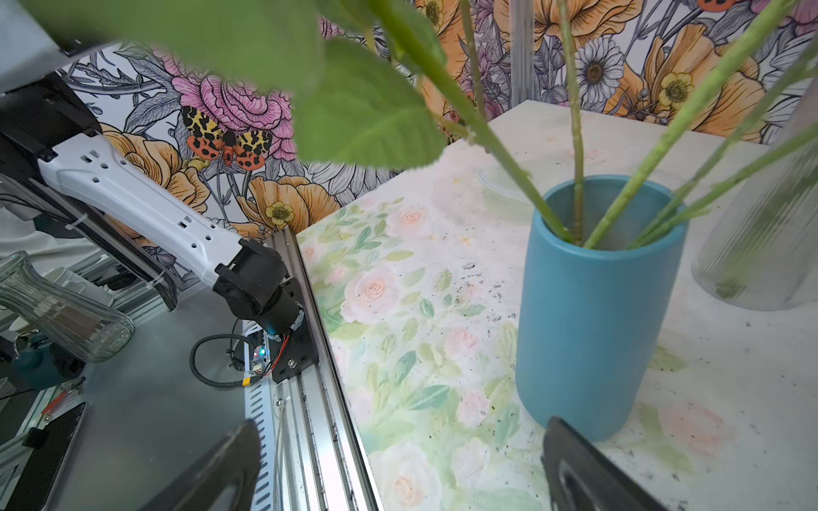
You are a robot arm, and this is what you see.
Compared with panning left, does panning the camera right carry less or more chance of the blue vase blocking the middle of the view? more
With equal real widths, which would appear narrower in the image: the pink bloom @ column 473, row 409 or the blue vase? the pink bloom
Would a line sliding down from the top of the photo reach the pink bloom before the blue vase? no
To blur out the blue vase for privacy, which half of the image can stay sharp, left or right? left
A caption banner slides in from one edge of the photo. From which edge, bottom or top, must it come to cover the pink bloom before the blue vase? bottom
